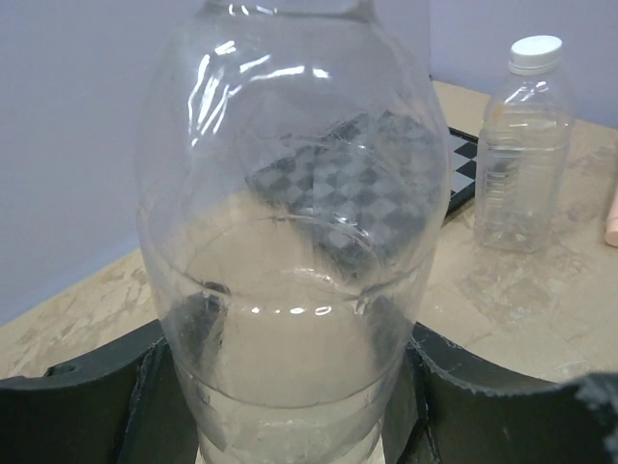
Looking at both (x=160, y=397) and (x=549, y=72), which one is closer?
(x=160, y=397)

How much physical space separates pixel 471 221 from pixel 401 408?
0.457 metres

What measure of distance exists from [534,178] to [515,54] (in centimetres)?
11.9

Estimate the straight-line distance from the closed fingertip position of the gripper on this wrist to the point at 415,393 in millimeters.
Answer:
78

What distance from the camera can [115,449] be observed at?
6.5cm

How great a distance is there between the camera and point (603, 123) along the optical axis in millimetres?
587

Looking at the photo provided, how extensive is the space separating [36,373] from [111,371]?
0.562 metres

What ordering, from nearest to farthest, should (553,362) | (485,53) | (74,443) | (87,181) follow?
1. (74,443)
2. (553,362)
3. (87,181)
4. (485,53)

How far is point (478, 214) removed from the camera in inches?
17.35

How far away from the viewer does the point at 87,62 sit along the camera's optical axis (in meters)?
0.507

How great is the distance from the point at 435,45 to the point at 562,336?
2.184ft

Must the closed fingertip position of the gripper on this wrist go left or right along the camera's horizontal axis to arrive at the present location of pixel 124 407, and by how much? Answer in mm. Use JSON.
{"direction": "left", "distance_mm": 27}

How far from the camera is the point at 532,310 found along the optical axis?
0.393 m

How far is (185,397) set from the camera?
0.101 meters

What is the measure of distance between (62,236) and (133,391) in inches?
25.40

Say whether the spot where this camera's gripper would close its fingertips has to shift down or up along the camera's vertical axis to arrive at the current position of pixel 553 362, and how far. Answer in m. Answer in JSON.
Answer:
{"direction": "down", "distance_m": 0.095}

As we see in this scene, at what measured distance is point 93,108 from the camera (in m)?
0.537

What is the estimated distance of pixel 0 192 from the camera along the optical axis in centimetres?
52.7

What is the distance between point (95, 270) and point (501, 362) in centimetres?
62.0

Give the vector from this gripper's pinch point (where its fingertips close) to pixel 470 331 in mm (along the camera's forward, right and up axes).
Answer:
(245, 171, -76)

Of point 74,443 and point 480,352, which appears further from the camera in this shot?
point 480,352

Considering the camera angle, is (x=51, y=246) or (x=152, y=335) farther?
(x=51, y=246)

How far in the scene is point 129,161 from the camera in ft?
1.964

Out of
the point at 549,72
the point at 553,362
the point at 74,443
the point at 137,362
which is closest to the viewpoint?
the point at 74,443

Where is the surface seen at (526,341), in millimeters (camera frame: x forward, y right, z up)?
(371, 210, -106)

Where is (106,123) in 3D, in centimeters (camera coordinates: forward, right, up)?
(55.5, -31.0, 16.6)

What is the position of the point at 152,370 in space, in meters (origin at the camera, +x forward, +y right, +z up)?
(0.079, -0.034, -0.029)
